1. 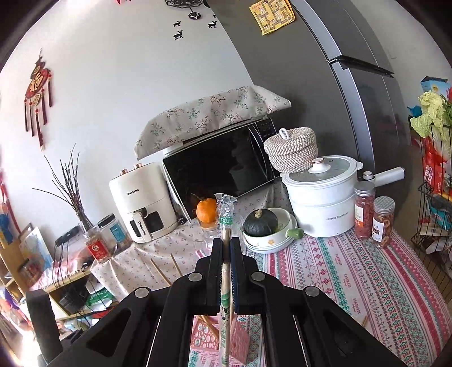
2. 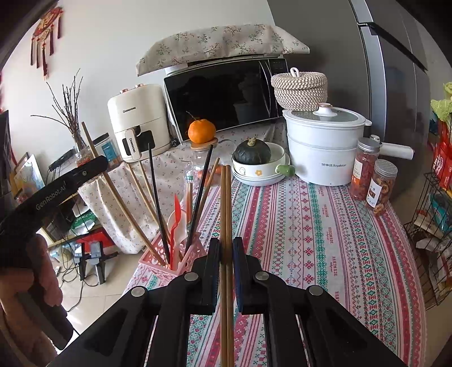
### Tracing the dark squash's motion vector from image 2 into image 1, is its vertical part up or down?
Down

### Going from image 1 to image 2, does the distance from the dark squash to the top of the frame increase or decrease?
Decrease

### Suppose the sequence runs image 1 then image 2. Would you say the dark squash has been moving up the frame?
Yes

